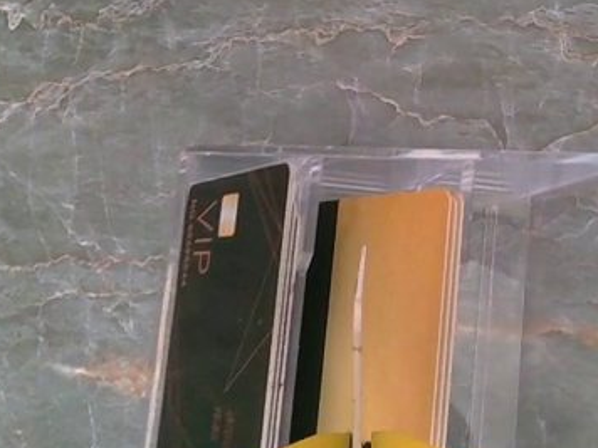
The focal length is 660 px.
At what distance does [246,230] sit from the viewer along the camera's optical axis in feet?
0.534

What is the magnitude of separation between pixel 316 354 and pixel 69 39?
136mm

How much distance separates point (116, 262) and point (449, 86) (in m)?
0.114

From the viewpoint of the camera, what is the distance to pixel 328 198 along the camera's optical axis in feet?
0.515

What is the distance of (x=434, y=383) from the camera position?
12.9cm

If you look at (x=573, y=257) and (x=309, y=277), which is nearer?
(x=309, y=277)

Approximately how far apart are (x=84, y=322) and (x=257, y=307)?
2.95 inches

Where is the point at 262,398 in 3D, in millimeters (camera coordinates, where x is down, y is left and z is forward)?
(39, 8, 147)

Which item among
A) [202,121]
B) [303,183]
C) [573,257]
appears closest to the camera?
[303,183]

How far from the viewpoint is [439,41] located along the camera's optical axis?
0.651 feet

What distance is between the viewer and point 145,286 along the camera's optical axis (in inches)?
7.97

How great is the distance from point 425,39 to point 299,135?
4.8cm

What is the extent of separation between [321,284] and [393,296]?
0.067ft

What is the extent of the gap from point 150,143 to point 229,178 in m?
0.047

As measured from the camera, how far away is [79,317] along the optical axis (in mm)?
204

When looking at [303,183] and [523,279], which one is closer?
[303,183]

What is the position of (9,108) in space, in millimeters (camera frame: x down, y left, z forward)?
(-37, 92, 218)

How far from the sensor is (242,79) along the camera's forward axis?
20.7 cm

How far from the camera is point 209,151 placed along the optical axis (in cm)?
20.5

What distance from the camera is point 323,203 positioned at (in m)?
0.155

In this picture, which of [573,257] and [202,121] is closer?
[573,257]

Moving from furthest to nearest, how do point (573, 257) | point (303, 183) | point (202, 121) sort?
point (202, 121)
point (573, 257)
point (303, 183)

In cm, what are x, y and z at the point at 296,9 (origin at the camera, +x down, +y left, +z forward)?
(-6.7, 0.1, 20.7)
